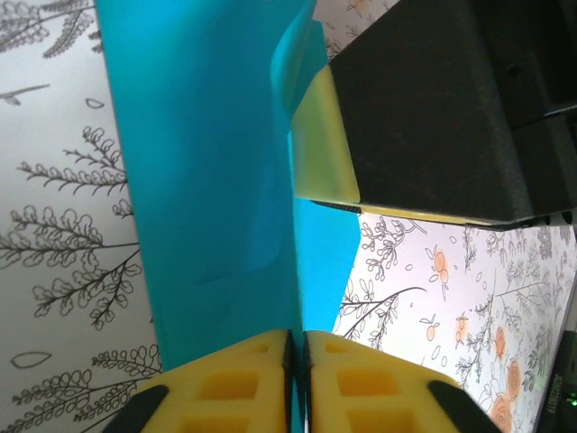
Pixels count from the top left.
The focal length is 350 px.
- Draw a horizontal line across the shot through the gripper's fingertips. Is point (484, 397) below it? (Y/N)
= Y.
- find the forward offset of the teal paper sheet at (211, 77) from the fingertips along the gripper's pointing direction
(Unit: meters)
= 0.055
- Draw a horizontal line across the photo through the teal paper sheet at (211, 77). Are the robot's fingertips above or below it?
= Below.
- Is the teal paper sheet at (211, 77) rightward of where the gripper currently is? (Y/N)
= N.
